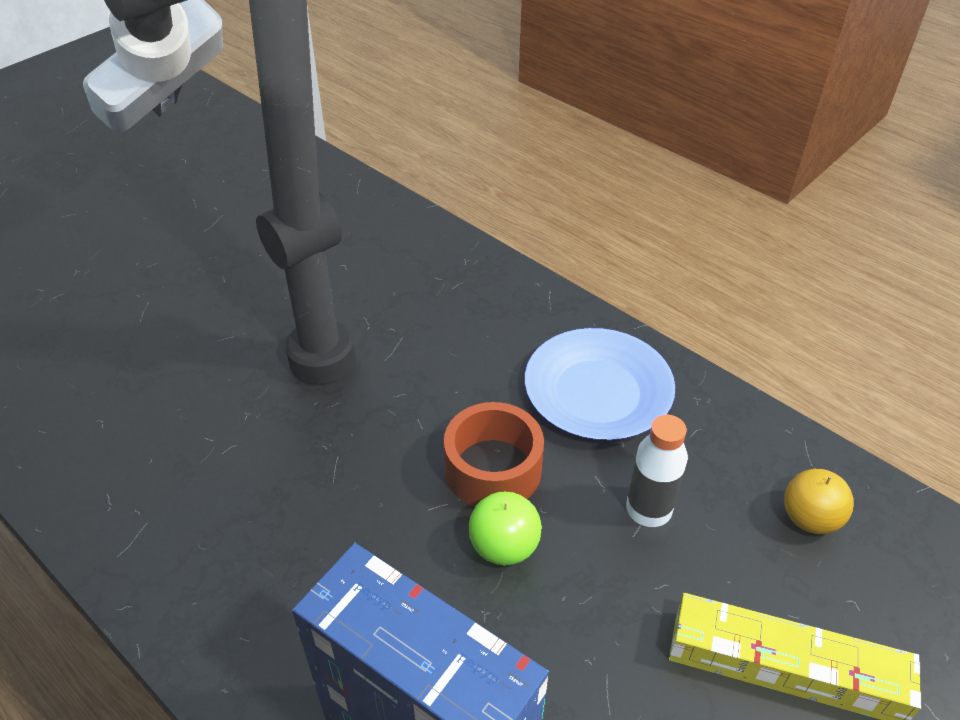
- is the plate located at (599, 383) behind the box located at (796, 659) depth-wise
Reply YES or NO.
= YES
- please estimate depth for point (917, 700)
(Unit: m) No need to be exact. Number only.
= 0.70
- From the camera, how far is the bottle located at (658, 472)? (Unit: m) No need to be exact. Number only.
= 0.79
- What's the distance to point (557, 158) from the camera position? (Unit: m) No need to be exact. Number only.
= 2.38
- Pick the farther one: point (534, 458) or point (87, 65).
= point (87, 65)
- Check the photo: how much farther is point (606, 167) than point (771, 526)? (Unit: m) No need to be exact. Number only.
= 1.50
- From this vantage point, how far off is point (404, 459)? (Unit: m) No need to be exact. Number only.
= 0.91
